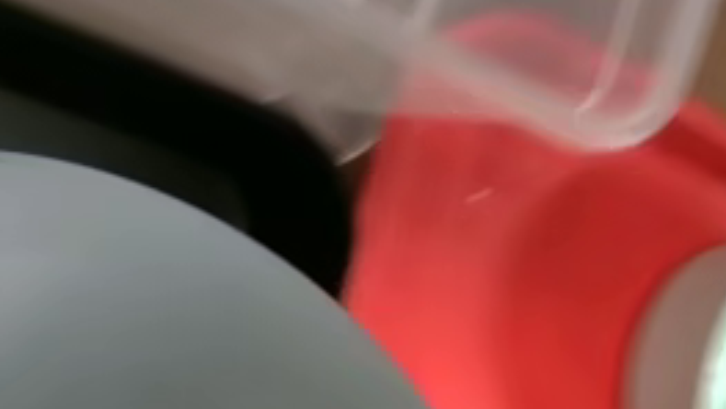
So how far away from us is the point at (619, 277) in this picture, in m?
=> 0.290 metres.
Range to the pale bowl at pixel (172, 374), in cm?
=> 6.8 centimetres.
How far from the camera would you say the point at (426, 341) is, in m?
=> 0.254 metres.
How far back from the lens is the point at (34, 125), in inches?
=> 8.0 inches.
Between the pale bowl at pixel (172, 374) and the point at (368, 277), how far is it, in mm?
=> 177 millimetres.
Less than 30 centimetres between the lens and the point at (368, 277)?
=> Yes.
